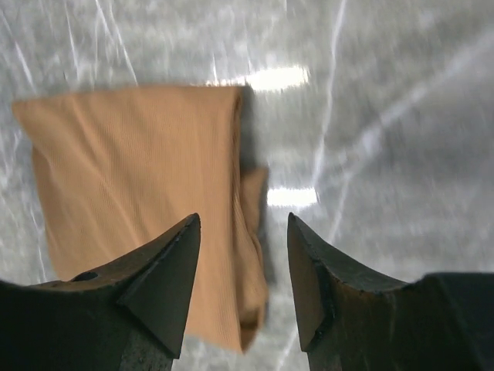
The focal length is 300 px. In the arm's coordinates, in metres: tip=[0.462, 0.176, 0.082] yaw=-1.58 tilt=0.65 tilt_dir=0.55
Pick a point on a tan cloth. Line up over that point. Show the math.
Tan cloth: pixel (129, 160)
Going straight down, the gripper lands at: (282, 182)
Error right in the image ≈ -0.104 m
Error up in the image ≈ 0.012 m
Image right, in the arm's axes = (cos(yaw), sin(yaw)) = (cos(-1.58), sin(-1.58)) = (-0.009, -1.000)
Image up, in the arm's axes = (-sin(yaw), cos(yaw)) = (1.000, -0.009)
Move = error right × image right + error up × image up = -0.104 × (-0.009, -1.000) + 0.012 × (1.000, -0.009) = (0.013, 0.104) m
Goal = tip + move = (0.462, 0.176) + (0.013, 0.104) = (0.475, 0.280) m
Distance to move = √(0.013² + 0.104²) = 0.105 m
Lined up to begin with (within 0.02 m)? 0.105 ≥ 0.02, so no
